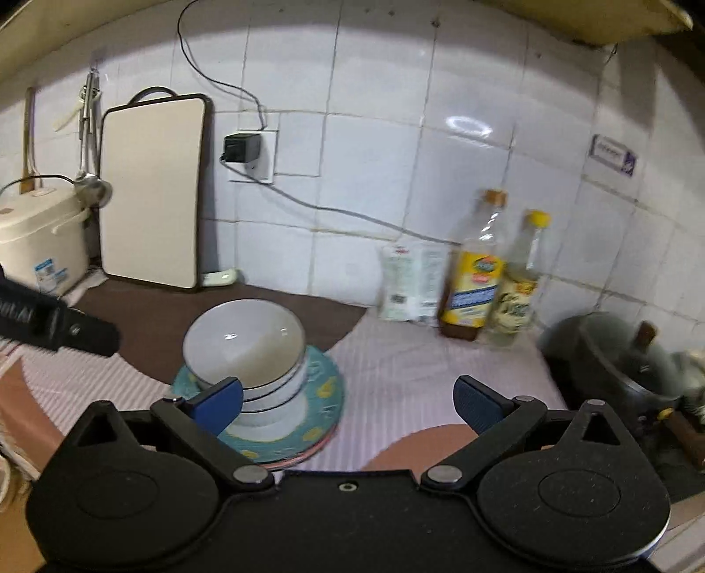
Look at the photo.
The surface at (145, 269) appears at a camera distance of 57.6 centimeters.
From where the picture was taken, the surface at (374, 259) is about 58.8 centimeters away.
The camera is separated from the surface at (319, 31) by 38.8 centimeters.
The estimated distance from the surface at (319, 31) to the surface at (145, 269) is 55.8 centimeters.
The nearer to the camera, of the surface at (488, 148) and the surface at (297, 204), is the surface at (488, 148).
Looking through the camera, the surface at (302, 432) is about 33.8 centimeters away.
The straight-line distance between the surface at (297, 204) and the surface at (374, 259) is 17.2 centimeters.
